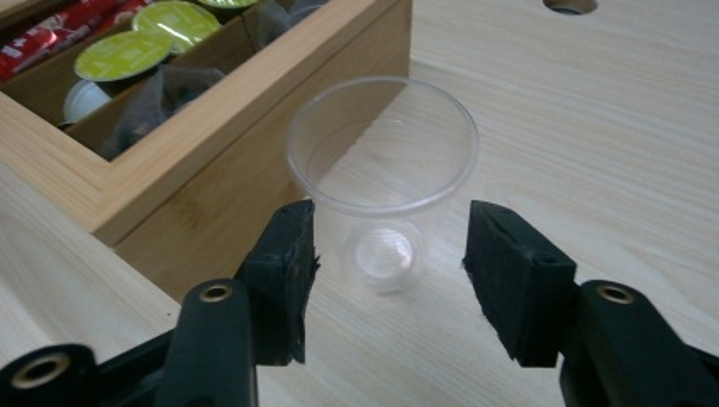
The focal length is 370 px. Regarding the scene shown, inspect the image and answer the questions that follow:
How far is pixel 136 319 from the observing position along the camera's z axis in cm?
19.8

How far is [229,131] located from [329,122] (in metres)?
0.044

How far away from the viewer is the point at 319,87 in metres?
0.203

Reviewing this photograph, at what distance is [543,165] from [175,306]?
0.242 m

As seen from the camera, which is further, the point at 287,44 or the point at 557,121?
the point at 557,121

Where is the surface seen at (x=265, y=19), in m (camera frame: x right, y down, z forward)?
(-0.059, -0.116, 0.232)

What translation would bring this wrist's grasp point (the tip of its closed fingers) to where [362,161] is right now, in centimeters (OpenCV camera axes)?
(-0.7, -3.5, 14.4)

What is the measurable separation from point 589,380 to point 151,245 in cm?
15.4

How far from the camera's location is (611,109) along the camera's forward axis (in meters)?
0.272

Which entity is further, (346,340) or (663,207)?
(663,207)

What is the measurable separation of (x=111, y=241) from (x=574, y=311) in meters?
0.148

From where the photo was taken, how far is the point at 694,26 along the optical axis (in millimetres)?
327

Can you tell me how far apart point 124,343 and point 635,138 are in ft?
1.119

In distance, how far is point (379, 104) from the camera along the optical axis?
16.4cm

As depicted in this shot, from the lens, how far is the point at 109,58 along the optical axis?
0.202 m

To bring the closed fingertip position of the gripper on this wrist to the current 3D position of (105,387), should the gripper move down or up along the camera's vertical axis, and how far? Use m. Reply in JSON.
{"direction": "down", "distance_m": 0.023}

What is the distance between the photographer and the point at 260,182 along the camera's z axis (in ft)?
0.638

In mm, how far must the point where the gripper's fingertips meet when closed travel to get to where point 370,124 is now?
72

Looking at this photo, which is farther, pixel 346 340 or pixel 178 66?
pixel 178 66

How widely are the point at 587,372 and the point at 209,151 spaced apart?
147 mm

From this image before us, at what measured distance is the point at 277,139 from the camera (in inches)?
7.53

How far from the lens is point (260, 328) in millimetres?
74

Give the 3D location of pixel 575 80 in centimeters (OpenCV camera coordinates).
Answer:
(17.4, -9.8, 29.3)

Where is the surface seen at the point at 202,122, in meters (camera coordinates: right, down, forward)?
(-0.067, -0.034, 0.157)

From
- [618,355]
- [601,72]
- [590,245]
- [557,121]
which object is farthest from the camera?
[601,72]

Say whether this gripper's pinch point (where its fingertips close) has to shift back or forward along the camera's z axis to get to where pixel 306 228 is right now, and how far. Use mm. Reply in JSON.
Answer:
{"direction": "back", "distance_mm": 24}

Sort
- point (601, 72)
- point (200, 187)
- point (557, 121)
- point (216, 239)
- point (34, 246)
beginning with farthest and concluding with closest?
point (601, 72) > point (557, 121) > point (34, 246) > point (216, 239) > point (200, 187)
